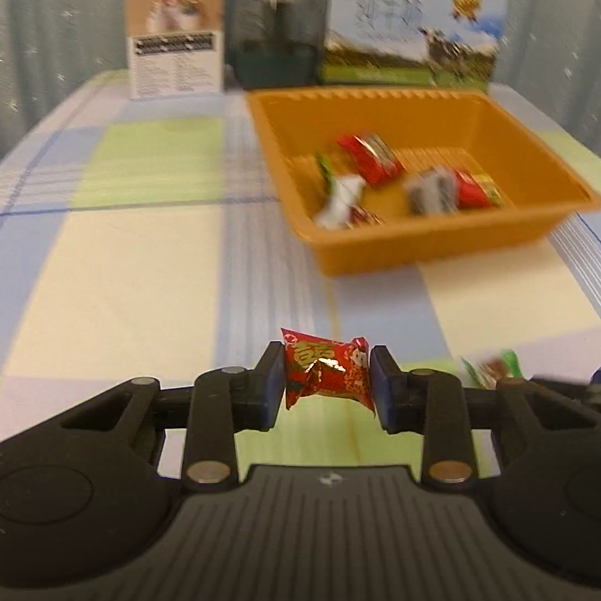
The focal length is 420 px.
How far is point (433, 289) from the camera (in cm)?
29.3
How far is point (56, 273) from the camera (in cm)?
26.5
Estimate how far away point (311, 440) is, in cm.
20.2
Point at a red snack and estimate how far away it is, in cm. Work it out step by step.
Position in the image: (375, 161)
Edge pixels: (357, 135), (388, 180)
Apparent size = √((388 − 357)² + (180 − 135)²) = 55 px
True size ≈ 5.0 cm
Distance from the camera = focal length × true size ÷ apparent size = 420 × 5.0 ÷ 55 = 38.2 cm
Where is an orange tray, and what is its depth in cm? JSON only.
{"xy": [458, 128], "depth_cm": 43.6}
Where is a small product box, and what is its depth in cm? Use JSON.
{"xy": [173, 3], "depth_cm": 43.5}
